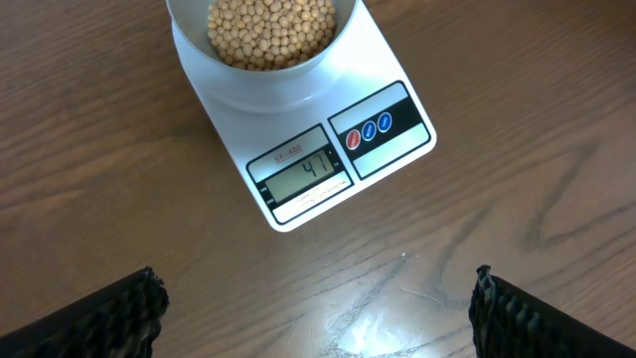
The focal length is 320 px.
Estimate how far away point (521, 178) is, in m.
0.273
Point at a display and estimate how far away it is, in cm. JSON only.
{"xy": [314, 167], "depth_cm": 25.2}
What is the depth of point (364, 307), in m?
0.261
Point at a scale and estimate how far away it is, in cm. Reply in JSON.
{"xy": [323, 125], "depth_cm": 25.1}
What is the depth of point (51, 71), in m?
0.270
